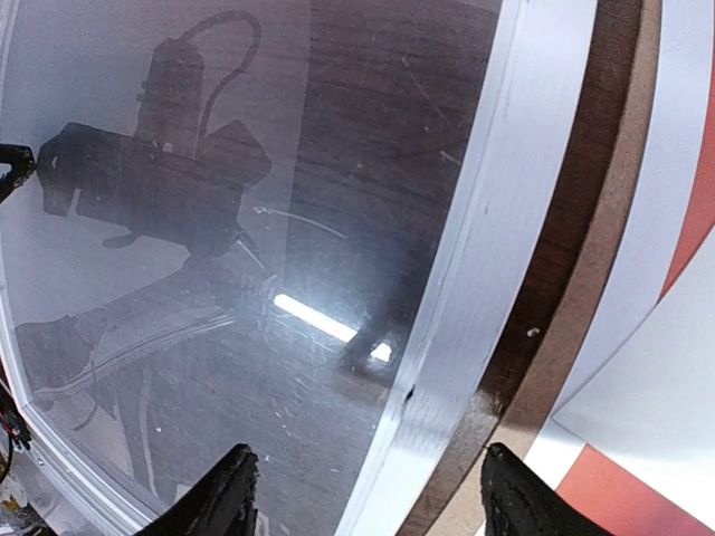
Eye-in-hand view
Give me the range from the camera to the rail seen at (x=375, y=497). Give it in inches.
4.4in

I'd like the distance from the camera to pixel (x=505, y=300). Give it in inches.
3.2in

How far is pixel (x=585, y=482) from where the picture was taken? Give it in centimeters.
9.7cm

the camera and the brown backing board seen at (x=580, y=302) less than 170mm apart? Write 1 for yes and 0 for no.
1

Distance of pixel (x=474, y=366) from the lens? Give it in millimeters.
88mm

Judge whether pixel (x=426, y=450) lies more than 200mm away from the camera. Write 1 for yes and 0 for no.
0

